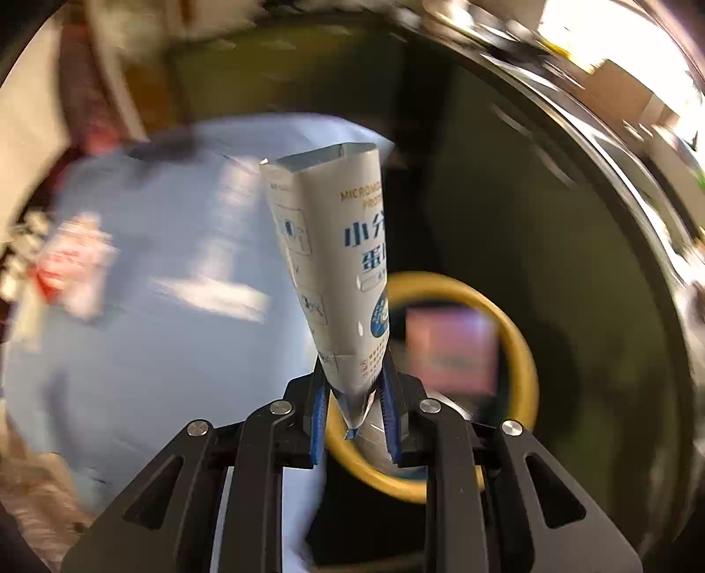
So how far is the pouch at (337, 269) from the bin at (527, 353)? Reply in plain English.
11.7 in or so.
Which is the more faraway one, the pouch at (337, 269) or the bin at (527, 353)? Reply in plain English.
It would be the bin.
how far apart the spot at pixel (564, 219) and the spot at pixel (315, 409)
Reply in plain English.
Estimated: 21.3 in.
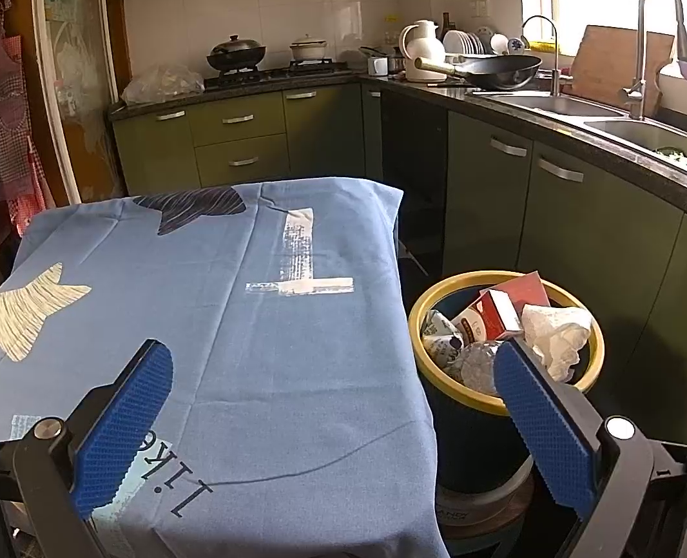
So how far is the stove at (280, 73) from the cloth-covered desk at (216, 327)? Reply in plain English.
73.2 in or so.
Which is the more faraway one, the stove at (280, 73) or the cloth-covered desk at (216, 327)? Reply in plain English.
It would be the stove.
how far apart the sink at (648, 134) and the carton at (499, 311)
Reply in plain English.
Estimated: 32.2 in.
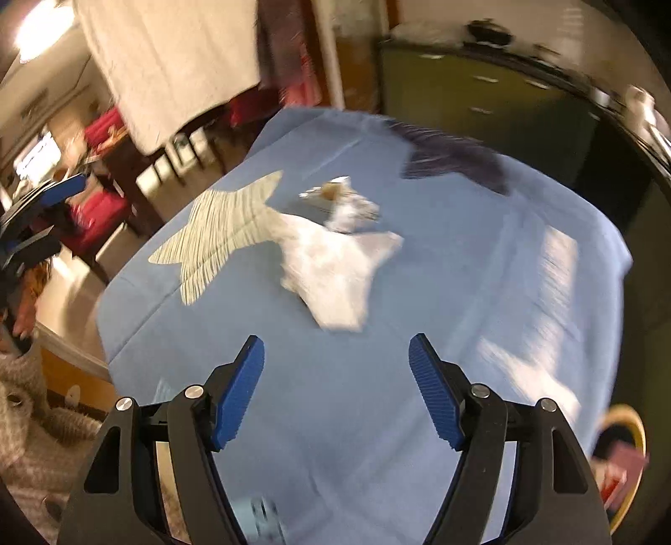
So how far is the wrapper at (340, 201) from the spot at pixel (324, 199)? Reply in plain English.
0.9 in or so.
Which is the more faraway one, the wrapper at (340, 201) or the spot at pixel (302, 171)? Reply in plain English.
It would be the spot at pixel (302, 171).
how far apart the spot at pixel (316, 241) and the tissue at (335, 269)
Reply in plain English.
Estimated: 1.2 in.
